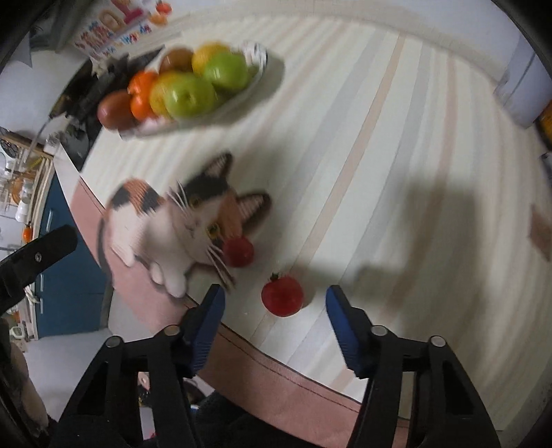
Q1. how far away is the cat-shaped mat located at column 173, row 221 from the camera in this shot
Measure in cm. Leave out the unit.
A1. 22.4

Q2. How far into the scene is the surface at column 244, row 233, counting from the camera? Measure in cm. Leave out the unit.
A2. 19.7

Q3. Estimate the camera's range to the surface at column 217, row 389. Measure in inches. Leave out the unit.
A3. 7.1

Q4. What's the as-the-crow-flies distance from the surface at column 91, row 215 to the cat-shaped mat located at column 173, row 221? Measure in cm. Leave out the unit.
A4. 24.6

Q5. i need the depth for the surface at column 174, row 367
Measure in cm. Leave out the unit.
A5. 5.6

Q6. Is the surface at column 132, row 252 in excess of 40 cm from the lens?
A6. no

